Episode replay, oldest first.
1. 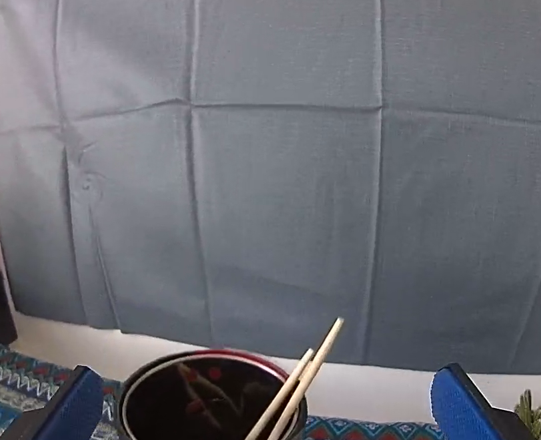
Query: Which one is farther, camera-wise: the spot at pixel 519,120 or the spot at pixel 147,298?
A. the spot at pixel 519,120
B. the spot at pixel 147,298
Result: B
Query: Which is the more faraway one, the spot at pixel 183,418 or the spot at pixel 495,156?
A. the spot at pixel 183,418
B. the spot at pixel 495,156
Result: B
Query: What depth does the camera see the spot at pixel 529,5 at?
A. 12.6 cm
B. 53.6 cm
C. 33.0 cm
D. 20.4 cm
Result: C
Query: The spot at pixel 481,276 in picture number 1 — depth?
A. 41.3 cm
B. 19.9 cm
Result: A
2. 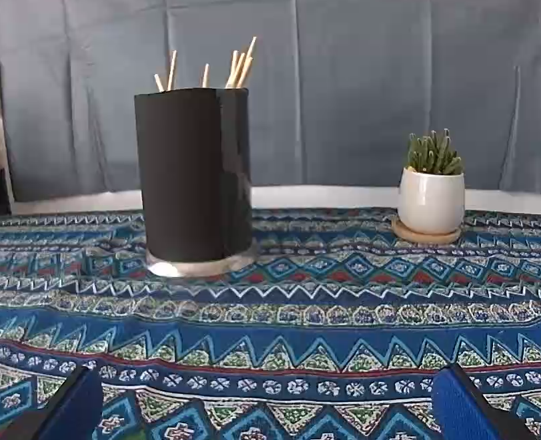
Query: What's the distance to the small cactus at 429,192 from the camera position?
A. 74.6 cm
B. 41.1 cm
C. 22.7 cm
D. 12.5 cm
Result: B
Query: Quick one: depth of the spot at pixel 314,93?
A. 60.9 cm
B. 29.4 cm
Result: A
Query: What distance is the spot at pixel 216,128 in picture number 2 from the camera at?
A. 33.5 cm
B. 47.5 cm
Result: A
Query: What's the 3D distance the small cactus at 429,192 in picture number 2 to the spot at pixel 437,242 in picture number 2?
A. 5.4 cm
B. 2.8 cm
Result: A
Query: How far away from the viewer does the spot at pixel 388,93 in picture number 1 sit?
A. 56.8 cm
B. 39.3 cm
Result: B
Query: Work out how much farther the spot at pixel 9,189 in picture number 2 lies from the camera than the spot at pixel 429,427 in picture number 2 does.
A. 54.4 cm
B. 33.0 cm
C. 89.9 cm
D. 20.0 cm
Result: A
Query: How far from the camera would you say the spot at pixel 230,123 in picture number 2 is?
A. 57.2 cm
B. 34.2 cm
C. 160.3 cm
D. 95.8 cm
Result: B
